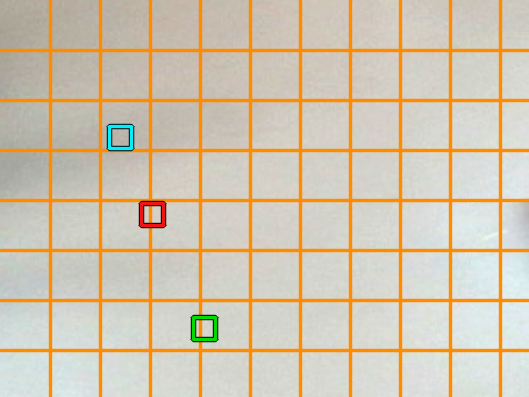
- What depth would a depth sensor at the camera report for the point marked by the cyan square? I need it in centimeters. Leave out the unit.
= 50.9
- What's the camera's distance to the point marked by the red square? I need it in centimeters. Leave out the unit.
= 50.1
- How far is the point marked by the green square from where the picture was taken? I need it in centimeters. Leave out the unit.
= 49.0
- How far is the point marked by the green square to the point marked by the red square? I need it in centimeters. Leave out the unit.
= 8.9
